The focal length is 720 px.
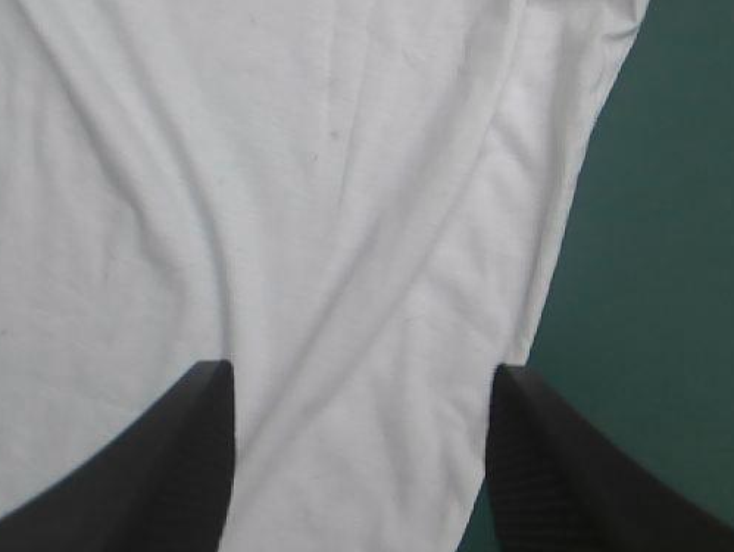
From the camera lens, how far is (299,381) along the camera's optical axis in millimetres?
337

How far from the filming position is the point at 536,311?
33.0 centimetres

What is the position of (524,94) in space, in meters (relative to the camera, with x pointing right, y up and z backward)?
(0.073, 0.084, -0.333)

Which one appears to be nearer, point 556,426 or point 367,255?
point 556,426

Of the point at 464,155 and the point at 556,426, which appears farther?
the point at 464,155

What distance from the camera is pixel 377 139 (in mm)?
339

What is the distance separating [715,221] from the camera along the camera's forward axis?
0.32m

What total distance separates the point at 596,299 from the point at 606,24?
126 millimetres

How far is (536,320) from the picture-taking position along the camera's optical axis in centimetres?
33.0

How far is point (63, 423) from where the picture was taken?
1.164ft

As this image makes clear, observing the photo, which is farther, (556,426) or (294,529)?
(294,529)

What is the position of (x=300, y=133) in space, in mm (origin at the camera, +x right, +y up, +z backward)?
(-32, 68, -344)

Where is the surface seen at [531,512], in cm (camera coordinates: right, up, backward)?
(2.2, -3.1, -10.0)

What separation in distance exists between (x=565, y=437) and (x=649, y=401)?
0.25 m

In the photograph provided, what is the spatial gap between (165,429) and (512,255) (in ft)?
0.84

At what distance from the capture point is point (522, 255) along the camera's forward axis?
1.088ft

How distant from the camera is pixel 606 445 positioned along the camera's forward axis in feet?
0.31

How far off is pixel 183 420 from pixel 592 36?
0.970 ft

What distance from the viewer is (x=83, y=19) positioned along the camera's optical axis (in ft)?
1.17

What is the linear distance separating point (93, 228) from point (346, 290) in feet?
0.43

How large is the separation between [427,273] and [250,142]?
106 millimetres
